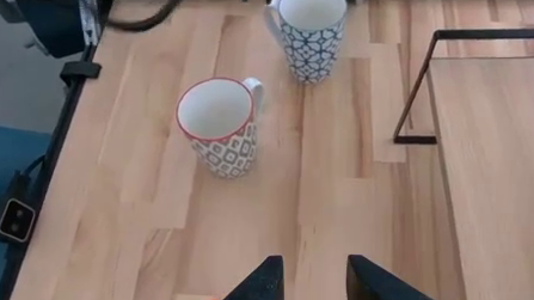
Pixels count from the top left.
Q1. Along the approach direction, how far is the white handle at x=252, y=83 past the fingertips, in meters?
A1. about 0.373 m

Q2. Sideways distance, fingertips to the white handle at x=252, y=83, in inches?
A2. left: 1.7 in

